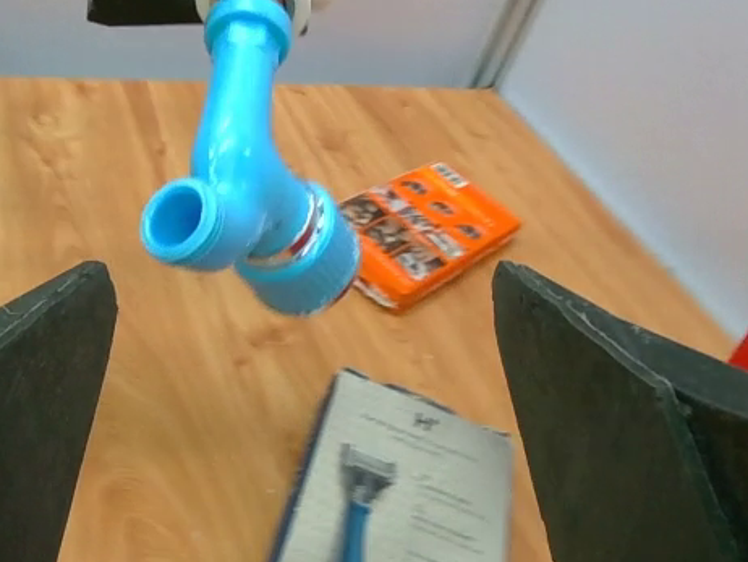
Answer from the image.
<question>Is the direct distance between the cardboard razor pack at (408, 480) and the gripper's fingertips at most 18 centimeters?
A: Yes
B: No</question>
<answer>B: No</answer>
<question>Horizontally in the frame, is the light-blue faucet at (238, 188) to the right or left of the hand?
A: left
B: right</question>
<answer>A: left</answer>
<question>In the image, to move the cardboard razor pack at (408, 480) to the light-blue faucet at (238, 188), is the direction down or up?
A: down
B: up</question>
<answer>B: up</answer>
